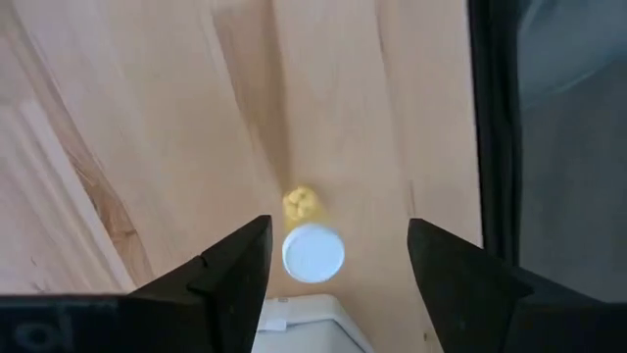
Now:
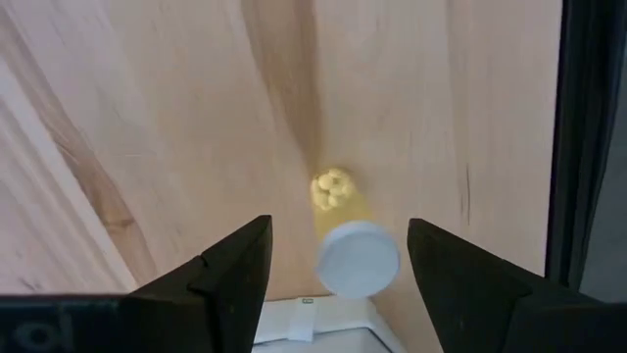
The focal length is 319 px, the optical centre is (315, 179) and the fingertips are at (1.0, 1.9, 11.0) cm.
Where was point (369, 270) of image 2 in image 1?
[321, 262]
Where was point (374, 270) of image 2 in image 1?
[325, 262]
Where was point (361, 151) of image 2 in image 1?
[324, 171]
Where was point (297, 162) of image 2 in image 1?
[271, 181]
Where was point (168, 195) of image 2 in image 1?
[166, 210]
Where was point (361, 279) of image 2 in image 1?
[314, 269]
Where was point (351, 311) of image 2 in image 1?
[318, 305]
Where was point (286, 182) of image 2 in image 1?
[262, 198]
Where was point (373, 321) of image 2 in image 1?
[338, 313]
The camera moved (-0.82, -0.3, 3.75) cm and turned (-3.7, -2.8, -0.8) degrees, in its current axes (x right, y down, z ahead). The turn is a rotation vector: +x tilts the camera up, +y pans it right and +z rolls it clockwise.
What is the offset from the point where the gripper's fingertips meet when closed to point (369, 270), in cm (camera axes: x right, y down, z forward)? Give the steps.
Match in image 1: (321, 262)
Lens distortion: small
Corrected for the turn = (321, 262) rotated by (3.7, 2.8, 0.8) degrees = (335, 241)
Shift in x = 335 - 369 = -34 px
Pixels from centre = 335 - 315 = 20 px
Depth = (focal length × move right - pixels from centre × move ahead) / shift = (319 × (-0.82) - 20 × 3.75) / (-34) = (-261.58 - 75) / (-34) = -336.58 / (-34) = 9.9 cm
Right of the camera = (x - centre x) × depth / focal length = (369 - 315) × 9.9 / 319 = 1.7 cm
Down from the camera = (y - centre y) × depth / focal length = (270 - 179) × 9.9 / 319 = 2.8 cm
From the fingertips = (right, down, depth) - fingertips = (1.7, 2.8, 9.9) - (1.0, 1.9, 11.0) = (0.7, 0.9, -1.1) cm
Would closing now pinch that exact spot? yes
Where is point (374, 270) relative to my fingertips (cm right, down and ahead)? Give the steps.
Match in image 1: (325, 262)
Lens distortion: small
Corrected for the turn = (325, 262) rotated by (3.7, 2.8, 0.8) degrees = (339, 241)
Shift in x = 339 - 374 = -35 px
Pixels from centre = 339 - 315 = 24 px
Depth = (focal length × move right - pixels from centre × move ahead) / shift = (319 × (-0.82) - 24 × 3.75) / (-35) = (-261.58 - 90) / (-35) = -351.58 / (-35) = 10.0 cm
Right of the camera = (x - centre x) × depth / focal length = (374 - 315) × 10.0 / 319 = 1.8 cm
Down from the camera = (y - centre y) × depth / focal length = (270 - 179) × 10.0 / 319 = 2.9 cm
From the fingertips = (right, down, depth) - fingertips = (1.8, 2.9, 10.0) - (1.0, 1.9, 11.0) = (0.8, 1.0, -1.0) cm
Would closing now pinch that exact spot? yes
